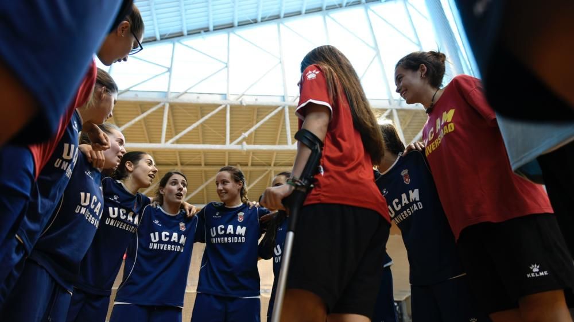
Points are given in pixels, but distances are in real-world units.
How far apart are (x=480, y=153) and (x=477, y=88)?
14.3 inches

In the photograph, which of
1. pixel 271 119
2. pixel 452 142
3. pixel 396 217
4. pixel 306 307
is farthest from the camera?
pixel 271 119

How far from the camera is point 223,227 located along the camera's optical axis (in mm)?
4121

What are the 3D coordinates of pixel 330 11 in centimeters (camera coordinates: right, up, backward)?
(146, 499, -1412)

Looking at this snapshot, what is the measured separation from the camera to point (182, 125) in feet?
49.4

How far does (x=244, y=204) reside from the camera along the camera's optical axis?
4.44 meters

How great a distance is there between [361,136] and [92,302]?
2312 mm

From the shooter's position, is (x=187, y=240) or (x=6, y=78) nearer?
(x=6, y=78)

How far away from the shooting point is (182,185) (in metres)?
4.32

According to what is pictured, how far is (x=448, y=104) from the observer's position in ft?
7.82

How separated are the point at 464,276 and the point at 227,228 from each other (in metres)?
2.34

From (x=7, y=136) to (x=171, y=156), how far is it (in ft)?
54.2

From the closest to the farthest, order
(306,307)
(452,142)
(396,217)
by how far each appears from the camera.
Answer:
(306,307) → (452,142) → (396,217)

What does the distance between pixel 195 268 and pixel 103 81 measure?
7.87 metres

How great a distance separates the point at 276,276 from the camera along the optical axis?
12.4 feet

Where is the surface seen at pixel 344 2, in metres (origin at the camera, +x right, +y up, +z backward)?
(1.91, 5.26, -14.05)

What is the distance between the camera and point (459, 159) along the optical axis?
2.17m

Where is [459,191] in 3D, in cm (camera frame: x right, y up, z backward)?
(85, -15, -209)

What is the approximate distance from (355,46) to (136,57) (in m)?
7.02

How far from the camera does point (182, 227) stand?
4043mm

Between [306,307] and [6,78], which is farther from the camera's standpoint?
[306,307]

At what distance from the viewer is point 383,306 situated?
138 inches

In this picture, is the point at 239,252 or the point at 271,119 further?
the point at 271,119
